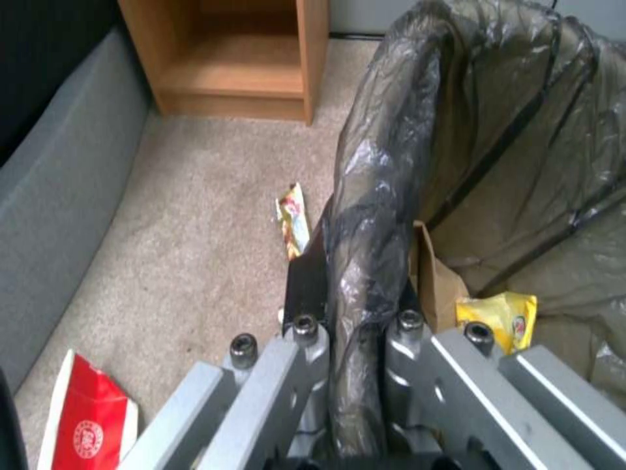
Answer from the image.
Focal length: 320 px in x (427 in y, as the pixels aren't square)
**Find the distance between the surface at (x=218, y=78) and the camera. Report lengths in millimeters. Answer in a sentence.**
From where the picture was taken, the surface at (x=218, y=78) is about 797 millimeters away.

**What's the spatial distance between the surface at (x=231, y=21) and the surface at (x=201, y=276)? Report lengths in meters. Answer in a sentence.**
The surface at (x=231, y=21) and the surface at (x=201, y=276) sit about 0.607 meters from each other.

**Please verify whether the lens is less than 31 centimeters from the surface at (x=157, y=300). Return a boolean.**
false

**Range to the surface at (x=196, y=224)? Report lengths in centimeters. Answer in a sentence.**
The distance between the lens and the surface at (x=196, y=224) is 68.1 centimeters.

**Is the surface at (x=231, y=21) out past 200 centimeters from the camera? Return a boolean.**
false

